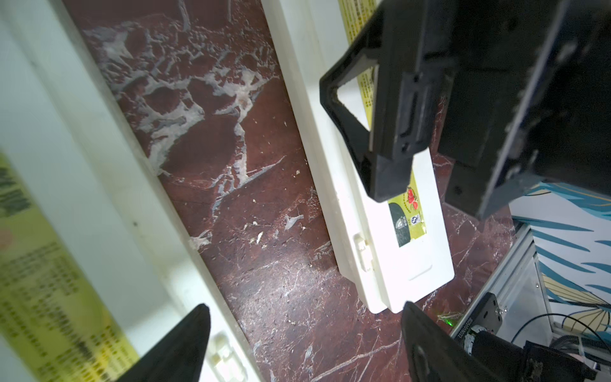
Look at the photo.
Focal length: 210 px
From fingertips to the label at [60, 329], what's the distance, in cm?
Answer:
10.4
